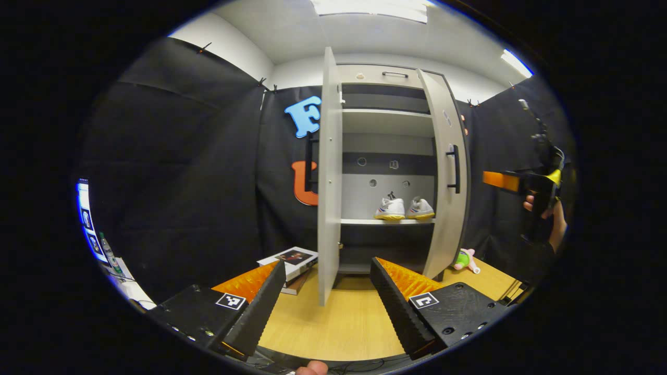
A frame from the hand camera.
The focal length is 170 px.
Which would the camera see as farther away: the spot at [382, 283] or the spot at [315, 65]? Reply in plain English. The spot at [315, 65] is further.
How far away does the spot at [240, 187] sit from the point where this was shot? Reply in plain English. Its depth is about 0.831 m.
Next, the distance between the spot at [382, 283] and the spot at [321, 223]. Reply in plain English. Approximately 0.200 m.
how far is the spot at [315, 65] from the spot at [424, 211] in real life
Reply in plain English. Around 1.522 m.
